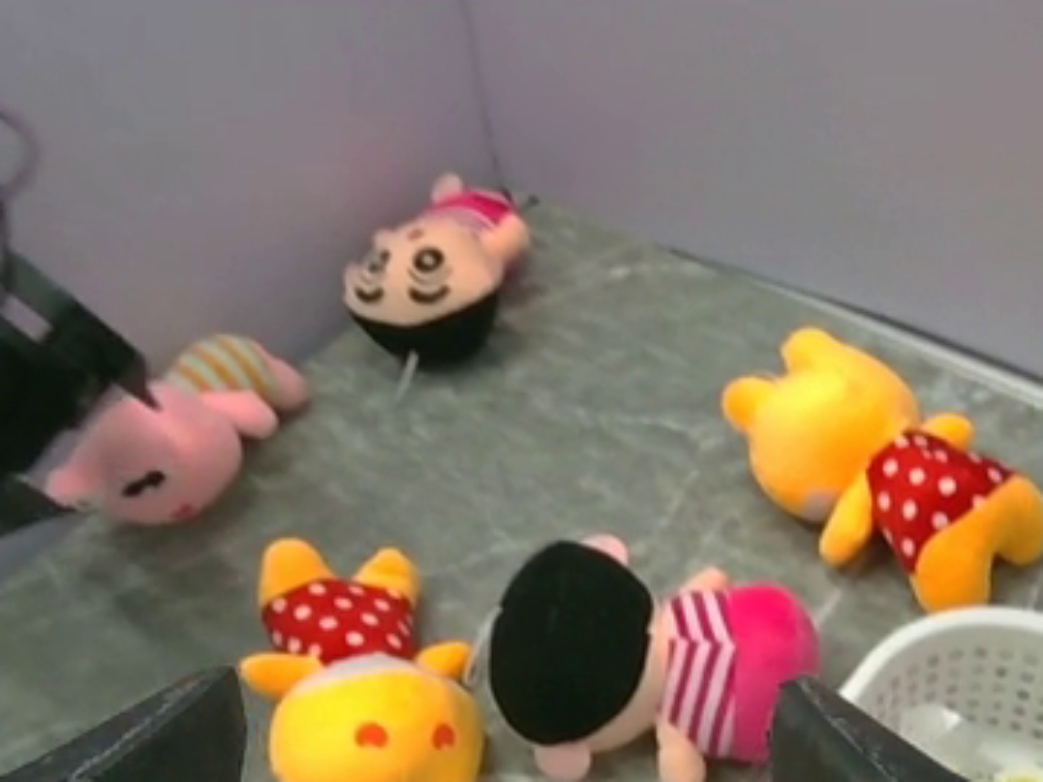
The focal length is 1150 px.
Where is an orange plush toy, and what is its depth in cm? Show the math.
Position in the image: (843, 449)
Endpoints: (780, 379), (990, 579)
Apparent size = √((990 - 780)² + (579 - 379)²) = 290 px
Actual size ≈ 17.2 cm
Depth = focal length · actual size / apparent size = 1150 · 17.2 / 290 = 68.2 cm
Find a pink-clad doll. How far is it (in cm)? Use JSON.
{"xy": [597, 664], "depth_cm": 59.0}
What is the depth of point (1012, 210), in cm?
70.8
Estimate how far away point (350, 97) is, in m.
0.88
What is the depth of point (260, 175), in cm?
85.7
